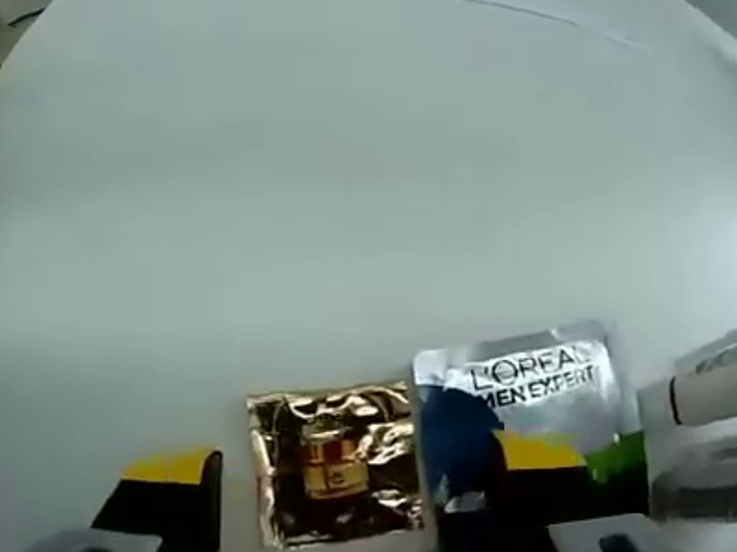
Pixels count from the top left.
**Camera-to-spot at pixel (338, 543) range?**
That's 12.6cm.

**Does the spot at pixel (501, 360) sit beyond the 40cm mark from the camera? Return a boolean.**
False

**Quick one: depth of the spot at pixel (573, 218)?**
Its depth is about 20.2cm.

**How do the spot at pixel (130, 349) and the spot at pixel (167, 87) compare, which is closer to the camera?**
The spot at pixel (130, 349) is in front.

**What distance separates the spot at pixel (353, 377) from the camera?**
Roughly 15.4cm.

